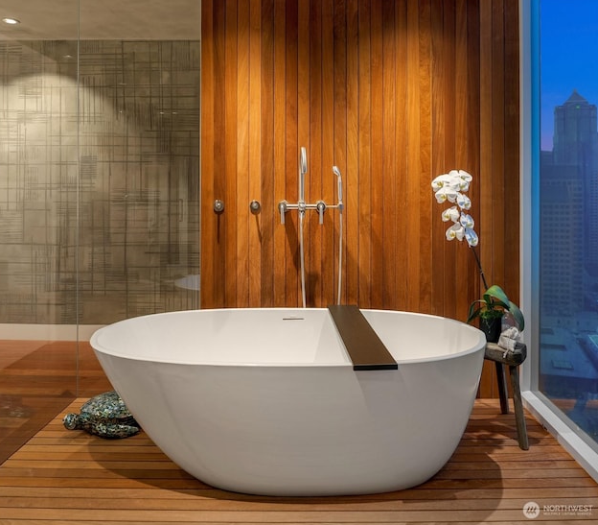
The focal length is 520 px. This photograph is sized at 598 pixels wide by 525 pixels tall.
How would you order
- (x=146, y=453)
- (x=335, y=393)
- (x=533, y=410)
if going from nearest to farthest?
1. (x=335, y=393)
2. (x=146, y=453)
3. (x=533, y=410)

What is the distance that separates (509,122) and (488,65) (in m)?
0.34

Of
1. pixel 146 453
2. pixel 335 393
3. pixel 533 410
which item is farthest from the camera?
pixel 533 410

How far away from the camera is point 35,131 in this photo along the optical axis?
2353 millimetres

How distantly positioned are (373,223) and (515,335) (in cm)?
101

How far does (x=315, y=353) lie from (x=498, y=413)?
101 cm

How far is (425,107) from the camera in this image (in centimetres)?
299

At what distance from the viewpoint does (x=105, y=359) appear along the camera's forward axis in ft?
6.07

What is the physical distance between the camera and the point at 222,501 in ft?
6.02

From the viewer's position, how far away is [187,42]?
2.99 metres

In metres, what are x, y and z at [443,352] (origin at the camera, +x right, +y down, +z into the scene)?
(0.69, 0.43, 2.50)

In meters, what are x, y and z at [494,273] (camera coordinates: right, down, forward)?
(1.11, 0.06, 2.98)

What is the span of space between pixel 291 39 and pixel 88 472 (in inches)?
95.9

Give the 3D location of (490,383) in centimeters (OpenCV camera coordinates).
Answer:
(110, 69, 302)

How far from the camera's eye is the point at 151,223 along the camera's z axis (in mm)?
2996

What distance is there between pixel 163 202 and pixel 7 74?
106 centimetres

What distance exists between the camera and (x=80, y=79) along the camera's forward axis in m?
2.82

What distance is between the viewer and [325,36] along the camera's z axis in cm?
300

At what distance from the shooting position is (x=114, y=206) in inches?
116

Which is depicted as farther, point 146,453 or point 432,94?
point 432,94

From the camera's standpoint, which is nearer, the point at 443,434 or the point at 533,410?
the point at 443,434

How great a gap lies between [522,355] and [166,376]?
155 centimetres

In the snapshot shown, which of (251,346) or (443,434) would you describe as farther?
(251,346)
